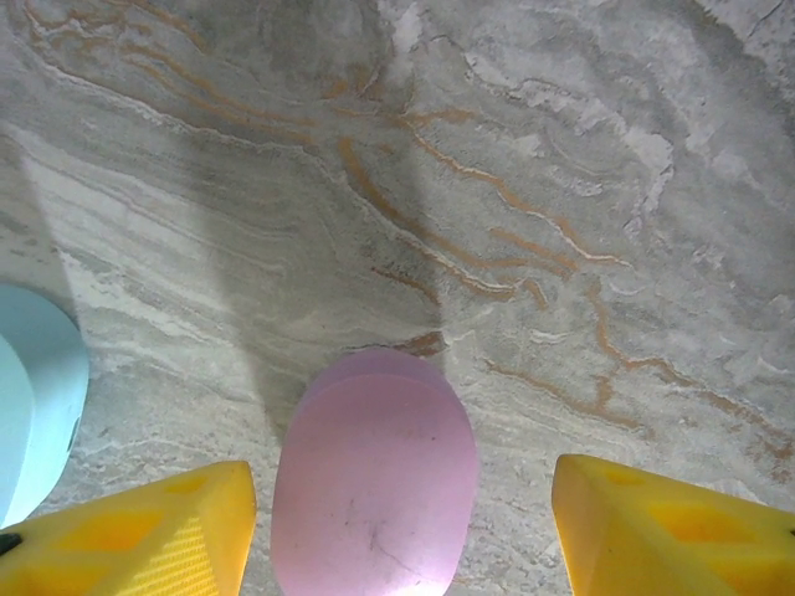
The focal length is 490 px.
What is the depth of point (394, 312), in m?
0.115
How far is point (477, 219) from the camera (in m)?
0.111
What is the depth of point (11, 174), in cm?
10.7
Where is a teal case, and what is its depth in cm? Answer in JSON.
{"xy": [31, 397], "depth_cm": 9.2}
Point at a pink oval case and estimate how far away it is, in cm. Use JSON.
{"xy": [375, 478], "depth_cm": 8.7}
